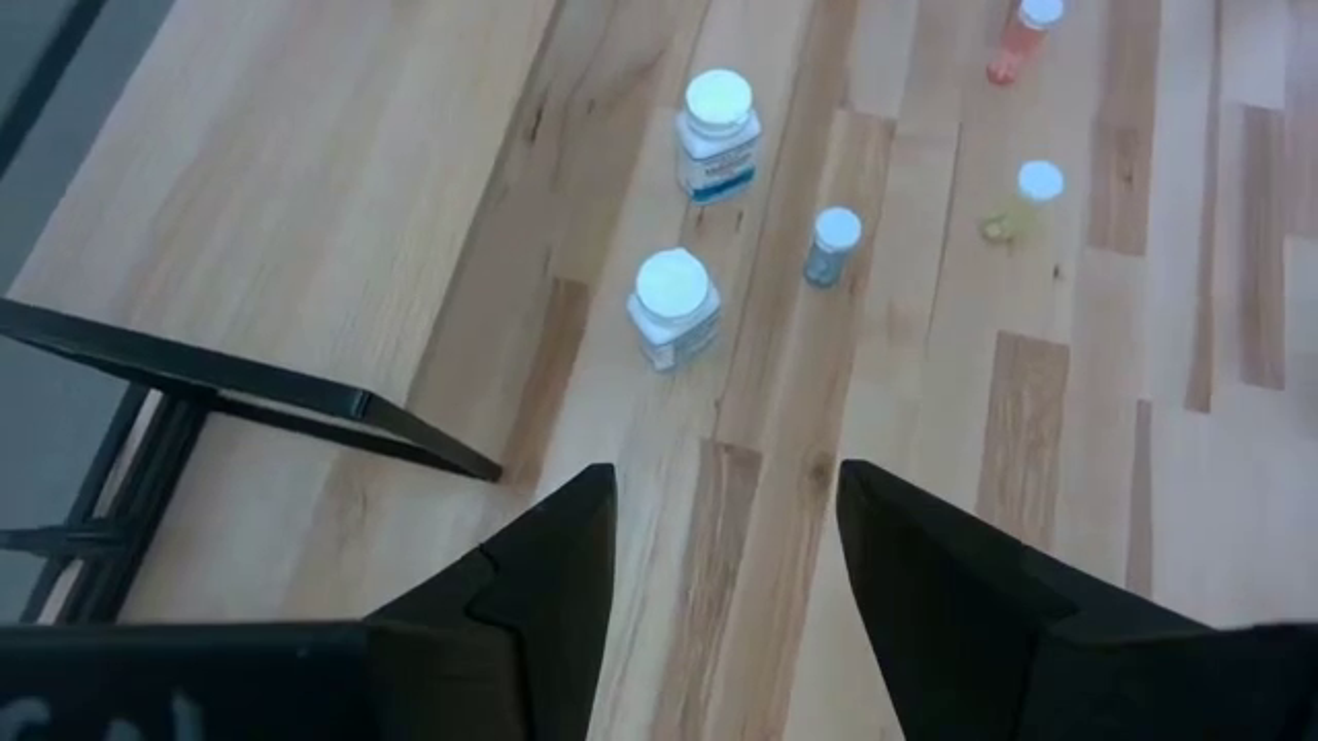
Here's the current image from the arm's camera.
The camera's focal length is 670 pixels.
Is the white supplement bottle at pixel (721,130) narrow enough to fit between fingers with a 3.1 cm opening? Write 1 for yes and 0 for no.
0

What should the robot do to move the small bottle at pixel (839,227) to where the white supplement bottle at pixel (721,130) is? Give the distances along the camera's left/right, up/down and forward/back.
Left 6.9 cm, up 5.9 cm and forward 0.5 cm.

